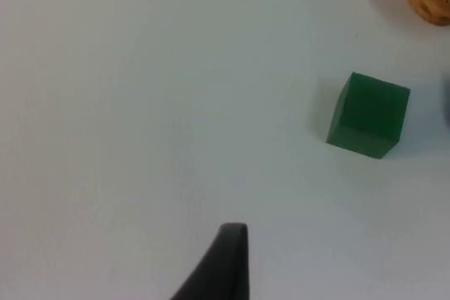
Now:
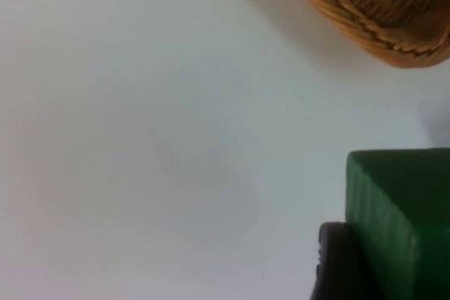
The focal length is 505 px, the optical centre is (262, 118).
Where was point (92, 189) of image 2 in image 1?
[211, 33]
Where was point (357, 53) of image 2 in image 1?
[411, 21]
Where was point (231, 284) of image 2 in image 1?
[279, 121]
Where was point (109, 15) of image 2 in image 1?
out of view
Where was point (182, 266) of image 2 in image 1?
[251, 99]
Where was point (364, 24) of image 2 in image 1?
out of view
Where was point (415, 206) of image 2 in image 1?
on the gripper
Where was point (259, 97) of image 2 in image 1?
[338, 22]
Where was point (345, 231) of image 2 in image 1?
on the gripper
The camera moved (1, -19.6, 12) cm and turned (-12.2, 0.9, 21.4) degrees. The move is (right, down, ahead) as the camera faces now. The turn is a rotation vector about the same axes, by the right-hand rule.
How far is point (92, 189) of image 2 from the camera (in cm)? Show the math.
Match in image 1: (211, 33)
Lens distortion: small
Corrected for the turn = (211, 33) rotated by (12.2, -0.9, -21.4) degrees = (150, -53)
Disparity in y = -53 - 189 = -242 px
Pixels from centre = -53 - 118 = -171 px
Depth = (focal length · move down - pixels from centre · move ahead) / disparity = (505 · (-19.6) - (-171) · 12) / (-242) = (-9898 - (-2052)) / (-242) = -7846 / (-242) = 32.4 cm
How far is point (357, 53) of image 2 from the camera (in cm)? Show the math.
Match in image 1: (411, 21)
Lens distortion: small
Corrected for the turn = (411, 21) rotated by (12.2, -0.9, -21.4) degrees = (344, -146)
Disparity in y = -146 - 53 = -199 px
Pixels from centre = -146 - 118 = -264 px
Depth = (focal length · move down - pixels from centre · move ahead) / disparity = (505 · (-19.6) - (-264) · 12) / (-199) = (-9898 - (-3168)) / (-199) = -6730 / (-199) = 33.8 cm
